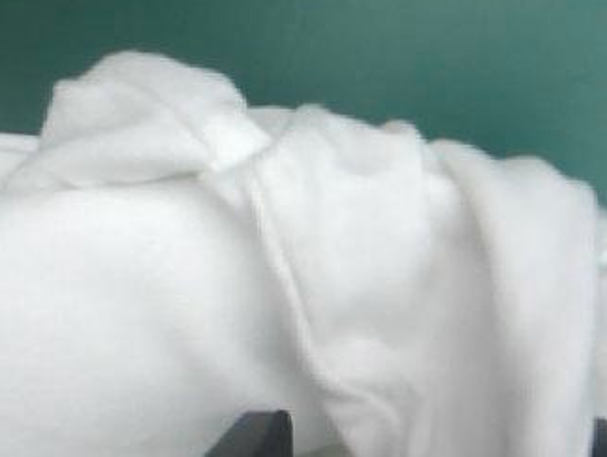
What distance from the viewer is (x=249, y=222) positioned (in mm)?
122

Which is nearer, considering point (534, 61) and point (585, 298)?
point (585, 298)

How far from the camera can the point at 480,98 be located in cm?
15.6

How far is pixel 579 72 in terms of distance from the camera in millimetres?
152

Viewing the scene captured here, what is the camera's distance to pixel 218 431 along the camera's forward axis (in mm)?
130

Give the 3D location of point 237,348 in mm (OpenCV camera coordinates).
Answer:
(-9, 16, 127)

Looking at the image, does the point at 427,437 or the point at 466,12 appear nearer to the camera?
the point at 427,437

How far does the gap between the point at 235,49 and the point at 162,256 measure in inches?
2.00

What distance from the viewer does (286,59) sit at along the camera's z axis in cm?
16.1

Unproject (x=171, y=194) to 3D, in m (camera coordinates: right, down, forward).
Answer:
(-0.017, -0.004, 0.126)

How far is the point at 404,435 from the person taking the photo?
0.114m

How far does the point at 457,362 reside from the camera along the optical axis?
0.114m

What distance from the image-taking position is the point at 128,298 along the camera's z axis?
0.127 meters

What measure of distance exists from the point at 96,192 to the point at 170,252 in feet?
0.042

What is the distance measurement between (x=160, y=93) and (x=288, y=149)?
2.1cm

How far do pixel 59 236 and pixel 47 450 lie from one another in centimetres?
3.0

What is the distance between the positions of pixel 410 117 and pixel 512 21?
0.92 inches

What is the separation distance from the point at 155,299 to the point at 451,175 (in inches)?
1.68

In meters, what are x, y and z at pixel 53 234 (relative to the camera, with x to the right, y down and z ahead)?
(-0.033, 0.001, 0.128)

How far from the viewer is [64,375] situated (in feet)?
0.427

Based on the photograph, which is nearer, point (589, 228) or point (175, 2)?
point (589, 228)
